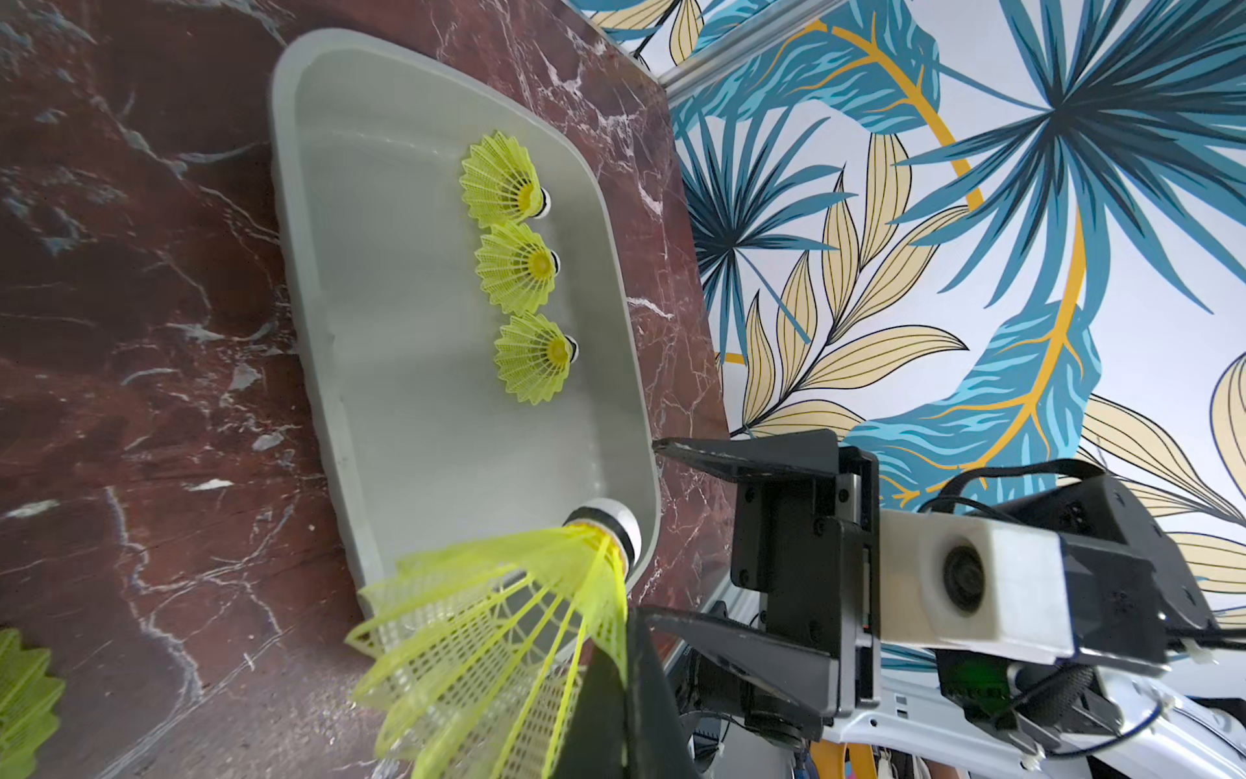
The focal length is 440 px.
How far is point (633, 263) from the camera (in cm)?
54.8
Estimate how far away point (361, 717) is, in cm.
23.8
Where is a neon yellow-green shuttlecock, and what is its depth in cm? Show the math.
Position in the image: (503, 196)
Edges: (462, 196), (534, 168)
Size in pixels = sqrt((534 - 462)^2 + (196 - 168)^2) = 77 px
Real size: about 6.0 cm
Distance from the camera = focal length * real size / size in pixels = 440 * 6.0 / 77 = 34.3 cm
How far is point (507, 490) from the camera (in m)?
0.338
